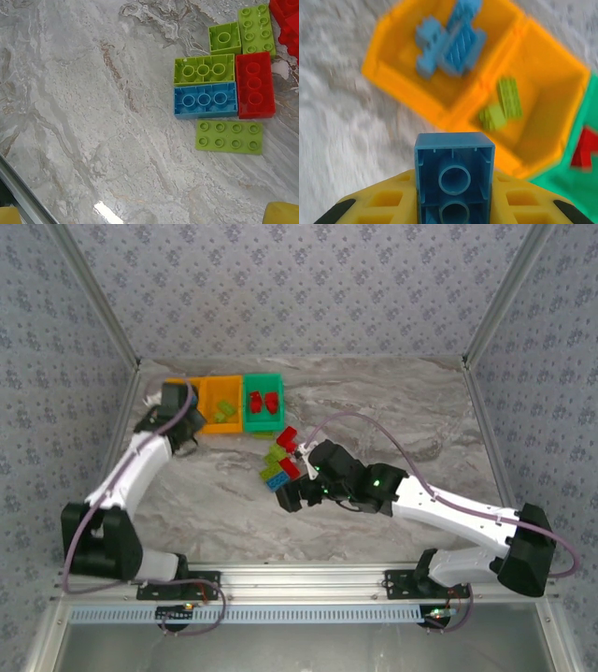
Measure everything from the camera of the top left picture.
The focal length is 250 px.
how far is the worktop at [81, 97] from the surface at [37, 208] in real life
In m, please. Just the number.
0.15
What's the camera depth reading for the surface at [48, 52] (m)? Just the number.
0.38
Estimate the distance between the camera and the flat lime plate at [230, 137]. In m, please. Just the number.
0.25
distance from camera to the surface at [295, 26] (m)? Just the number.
0.24
